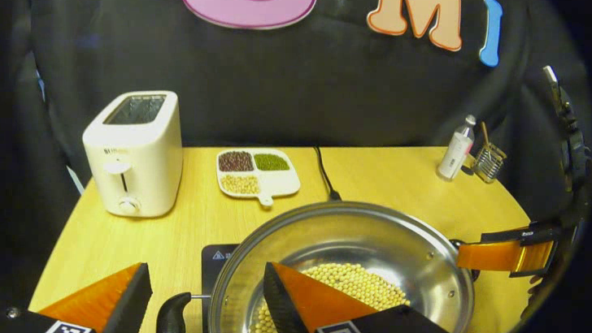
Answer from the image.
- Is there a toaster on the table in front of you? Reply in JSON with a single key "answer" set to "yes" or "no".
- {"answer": "yes"}
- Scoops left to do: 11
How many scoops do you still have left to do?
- 11 scoops
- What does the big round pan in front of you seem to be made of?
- Shiny metal
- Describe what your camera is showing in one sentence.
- A yellowish wooden table against a black backdrop holds a white toaster, a divided dish of beans and grains, and a large pan with pale yellow round beans or beads in it, with orange and black gripper parts in the foreground.
- Which of the pot at (x=411, y=267) and the spot at pixel (x=241, y=103) is the camera farther from? Format: JSON
- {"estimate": "spot at pixel (x=241, y=103)"}
